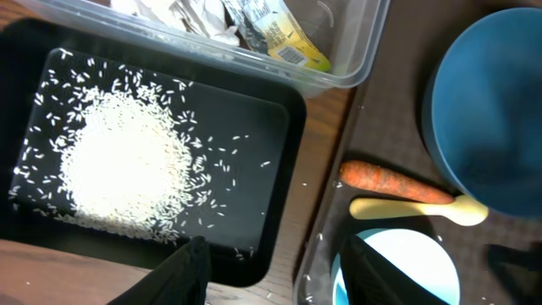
If you faced the camera, which of your ears, left or right, would be farther from the carrot? right
Does dragging the carrot rightward take it away from the middle of the image? yes
If you crop this photo a little at a time from the bottom edge, which of the light blue cup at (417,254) or the carrot gets cut off first? the light blue cup
